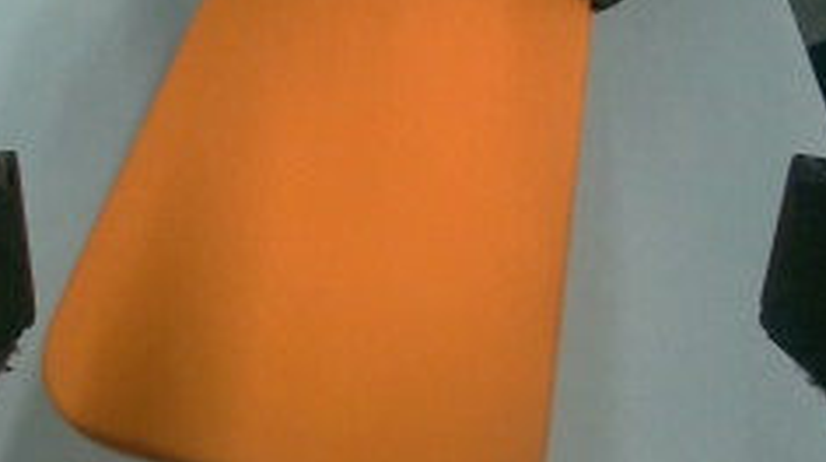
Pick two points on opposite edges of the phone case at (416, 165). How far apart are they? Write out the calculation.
Physical size ≈ 7.2 cm
Endpoints: (160, 94), (571, 209)
Apparent size = √((571 - 160)² + (209 - 94)²) = 427 px
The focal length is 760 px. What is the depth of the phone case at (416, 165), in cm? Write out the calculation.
Depth = focal length · physical size / apparent size = 760 · 7.2 / 427 = 12.8 cm
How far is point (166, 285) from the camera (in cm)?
11.3
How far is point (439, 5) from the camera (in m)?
0.146
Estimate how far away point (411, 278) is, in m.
0.115
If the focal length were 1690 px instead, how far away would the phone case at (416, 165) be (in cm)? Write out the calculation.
Depth = focal length · physical size / apparent size = 1690 · 7.2 / 427 = 28.5 cm
